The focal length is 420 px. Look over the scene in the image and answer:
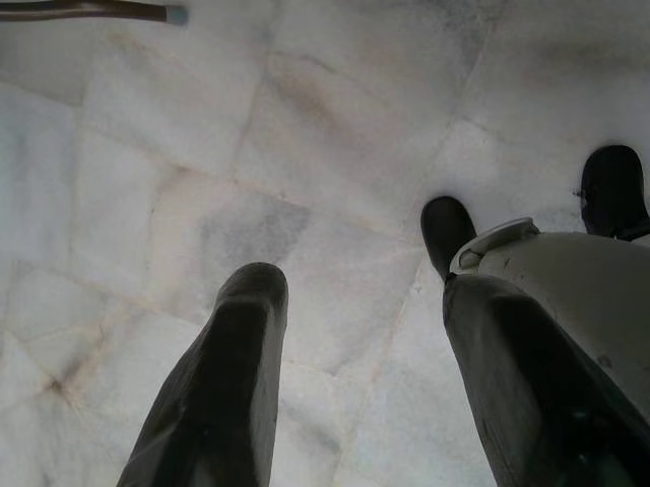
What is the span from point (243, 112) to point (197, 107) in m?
0.079

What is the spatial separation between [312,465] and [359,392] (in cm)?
16.8

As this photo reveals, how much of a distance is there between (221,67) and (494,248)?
20.98 inches

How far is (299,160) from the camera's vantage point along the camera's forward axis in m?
0.647

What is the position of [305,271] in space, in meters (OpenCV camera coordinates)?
(-0.038, 0.048, 0.674)

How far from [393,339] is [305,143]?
341mm

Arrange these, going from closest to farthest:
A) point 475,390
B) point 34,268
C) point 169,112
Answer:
point 475,390
point 169,112
point 34,268

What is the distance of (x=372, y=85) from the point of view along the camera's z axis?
614 mm

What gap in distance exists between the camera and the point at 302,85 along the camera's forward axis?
63.2 centimetres

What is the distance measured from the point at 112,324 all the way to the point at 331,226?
0.452 meters

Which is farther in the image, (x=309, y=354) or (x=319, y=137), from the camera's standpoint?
(x=309, y=354)

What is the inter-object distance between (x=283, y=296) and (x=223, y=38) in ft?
2.168

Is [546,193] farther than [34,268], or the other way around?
[34,268]

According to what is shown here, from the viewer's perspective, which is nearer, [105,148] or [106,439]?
[105,148]

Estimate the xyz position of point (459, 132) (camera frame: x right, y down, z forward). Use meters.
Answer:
(0.191, -0.159, 0.602)

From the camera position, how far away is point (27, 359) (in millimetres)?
808

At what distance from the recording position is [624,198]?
0.554 m

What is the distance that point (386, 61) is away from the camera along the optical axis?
1.990 ft

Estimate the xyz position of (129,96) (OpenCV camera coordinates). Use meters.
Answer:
(-0.332, -0.242, 0.688)

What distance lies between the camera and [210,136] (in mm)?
667

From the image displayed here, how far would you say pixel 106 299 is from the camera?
0.751 metres

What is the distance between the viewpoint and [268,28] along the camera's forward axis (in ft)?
2.072

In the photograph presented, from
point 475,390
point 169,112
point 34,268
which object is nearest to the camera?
point 475,390
